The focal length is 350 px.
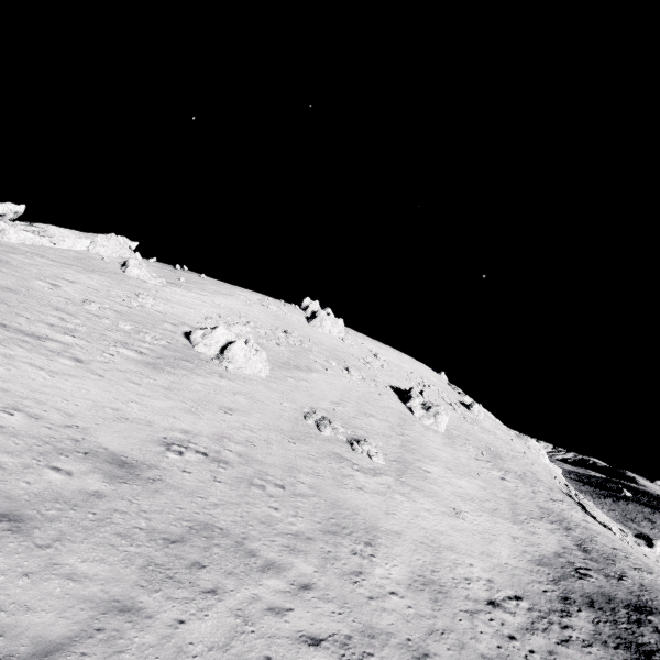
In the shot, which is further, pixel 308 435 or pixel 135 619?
pixel 308 435

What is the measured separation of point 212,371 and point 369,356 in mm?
33218

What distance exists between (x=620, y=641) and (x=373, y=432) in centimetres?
1844

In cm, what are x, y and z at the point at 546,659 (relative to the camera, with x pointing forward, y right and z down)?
(1366, 855, 1306)

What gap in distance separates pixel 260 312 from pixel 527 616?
41399 millimetres

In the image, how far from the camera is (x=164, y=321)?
32491mm

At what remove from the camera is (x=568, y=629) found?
16.0 meters

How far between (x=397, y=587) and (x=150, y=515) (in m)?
10.1

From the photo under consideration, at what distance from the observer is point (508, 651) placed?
1324 cm

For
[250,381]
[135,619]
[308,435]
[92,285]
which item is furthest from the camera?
[92,285]

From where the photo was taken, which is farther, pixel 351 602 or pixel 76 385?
pixel 76 385

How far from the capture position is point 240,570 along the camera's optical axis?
1158cm

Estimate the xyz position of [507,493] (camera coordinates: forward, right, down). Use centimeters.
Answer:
(3239, 1656, 1529)

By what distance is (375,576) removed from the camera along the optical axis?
14.3 meters

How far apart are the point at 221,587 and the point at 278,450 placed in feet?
32.7

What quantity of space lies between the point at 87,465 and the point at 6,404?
468 centimetres

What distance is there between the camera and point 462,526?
22.4 metres

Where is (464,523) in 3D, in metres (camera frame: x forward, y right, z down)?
(23.03, 8.93, 12.83)

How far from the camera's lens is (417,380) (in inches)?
2408

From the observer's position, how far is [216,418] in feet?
68.2

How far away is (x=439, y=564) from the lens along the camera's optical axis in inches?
680

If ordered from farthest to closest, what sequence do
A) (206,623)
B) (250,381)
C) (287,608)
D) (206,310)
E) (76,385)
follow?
(206,310) → (250,381) → (76,385) → (287,608) → (206,623)

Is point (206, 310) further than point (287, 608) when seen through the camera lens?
Yes
